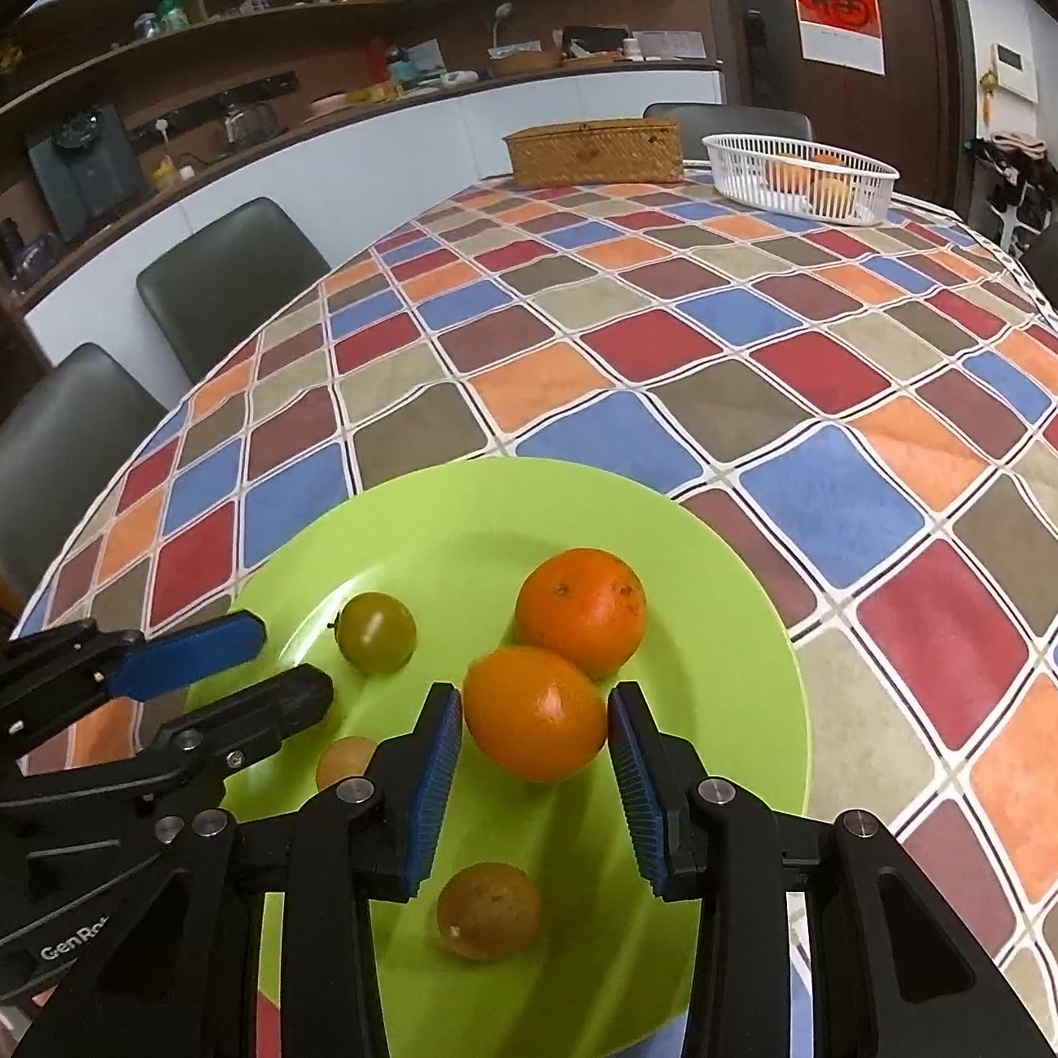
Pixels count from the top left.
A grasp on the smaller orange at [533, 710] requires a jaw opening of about 30 millimetres.
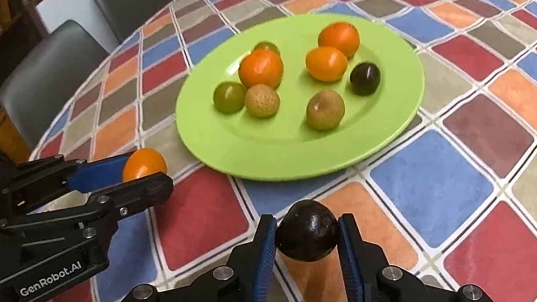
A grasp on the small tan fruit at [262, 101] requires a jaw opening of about 27 millimetres.
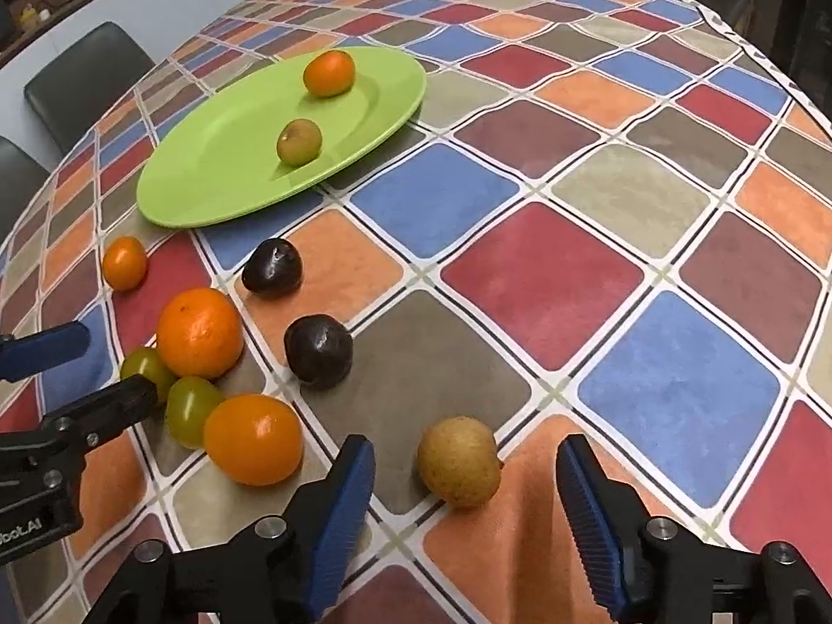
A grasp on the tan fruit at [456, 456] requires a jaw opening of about 24 millimetres.
